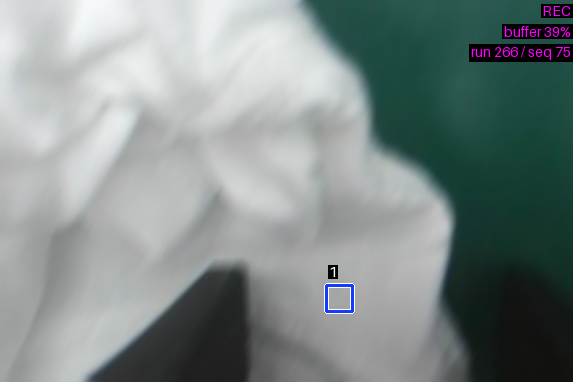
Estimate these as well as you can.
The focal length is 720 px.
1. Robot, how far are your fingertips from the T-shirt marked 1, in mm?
8 mm
